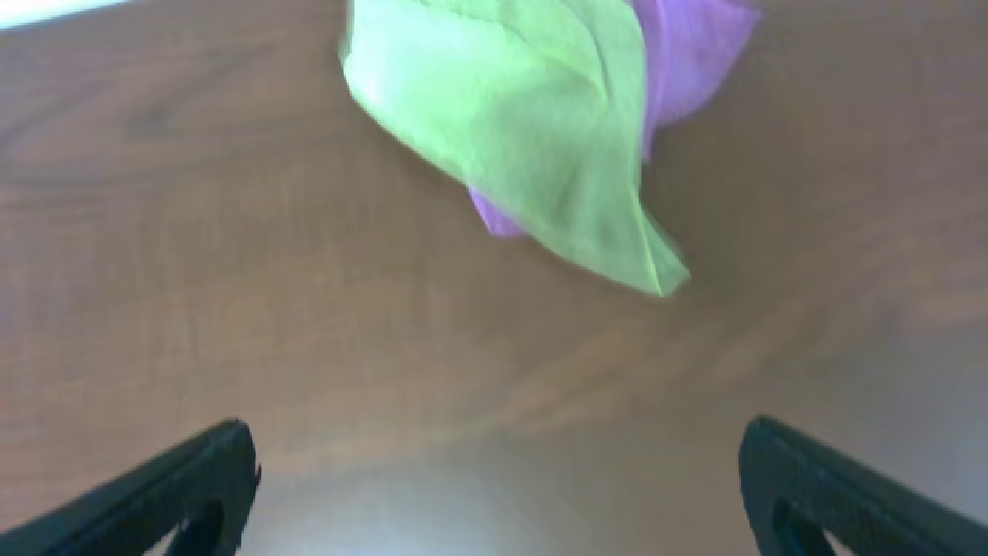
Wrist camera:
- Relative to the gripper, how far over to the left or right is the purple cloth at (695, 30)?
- 4.9 inches to the right
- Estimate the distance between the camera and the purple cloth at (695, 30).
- 12.0 inches
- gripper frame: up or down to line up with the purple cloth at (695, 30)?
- up
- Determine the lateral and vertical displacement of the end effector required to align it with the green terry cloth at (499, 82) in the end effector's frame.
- 0.2 inches to the right; 2.1 inches up
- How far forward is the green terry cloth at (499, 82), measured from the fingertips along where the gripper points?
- 8.6 inches
